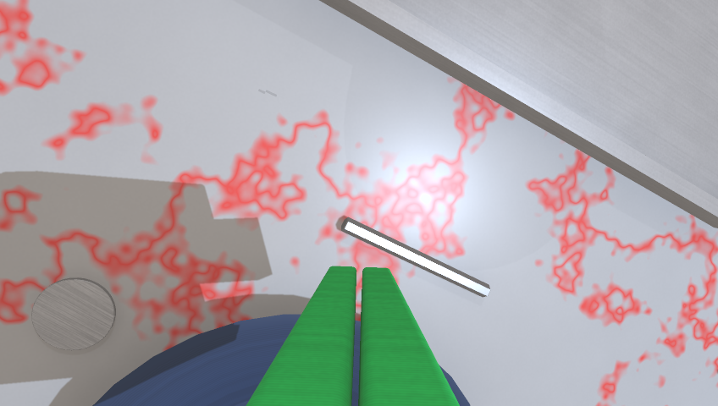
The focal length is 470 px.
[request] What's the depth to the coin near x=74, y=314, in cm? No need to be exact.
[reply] 13 cm
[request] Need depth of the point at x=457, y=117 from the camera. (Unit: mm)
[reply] 157 mm
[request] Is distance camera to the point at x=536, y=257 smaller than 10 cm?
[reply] No
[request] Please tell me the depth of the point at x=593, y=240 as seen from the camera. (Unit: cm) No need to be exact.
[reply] 18 cm
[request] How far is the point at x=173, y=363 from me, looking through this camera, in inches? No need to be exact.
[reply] 5 in
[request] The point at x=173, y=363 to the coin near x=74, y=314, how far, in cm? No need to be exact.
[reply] 3 cm
